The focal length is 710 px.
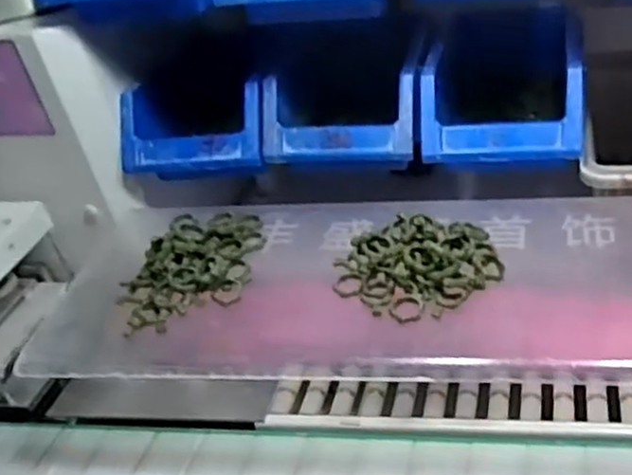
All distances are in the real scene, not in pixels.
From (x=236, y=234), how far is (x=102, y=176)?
6.22 inches

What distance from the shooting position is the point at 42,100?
0.60 metres

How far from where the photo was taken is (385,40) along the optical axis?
0.64m

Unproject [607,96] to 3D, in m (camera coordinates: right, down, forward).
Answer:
(0.299, -0.145, 0.686)

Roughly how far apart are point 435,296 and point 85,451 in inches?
10.91

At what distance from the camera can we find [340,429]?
505mm

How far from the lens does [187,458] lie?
0.51 meters

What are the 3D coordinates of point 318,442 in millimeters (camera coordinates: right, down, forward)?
(5, 141, 493)

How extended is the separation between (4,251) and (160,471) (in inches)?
8.77

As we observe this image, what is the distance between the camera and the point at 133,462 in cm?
52.0

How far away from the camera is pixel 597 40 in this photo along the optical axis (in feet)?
2.11

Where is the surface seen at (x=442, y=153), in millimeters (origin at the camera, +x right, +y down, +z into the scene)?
(98, -63, 528)

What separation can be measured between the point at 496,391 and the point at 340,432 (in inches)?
4.57

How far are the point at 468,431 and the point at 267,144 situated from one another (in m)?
0.27

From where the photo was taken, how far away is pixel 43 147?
0.62 meters

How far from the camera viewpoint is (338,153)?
0.56m

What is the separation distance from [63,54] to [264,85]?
14.8 centimetres

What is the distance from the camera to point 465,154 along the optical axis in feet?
1.73
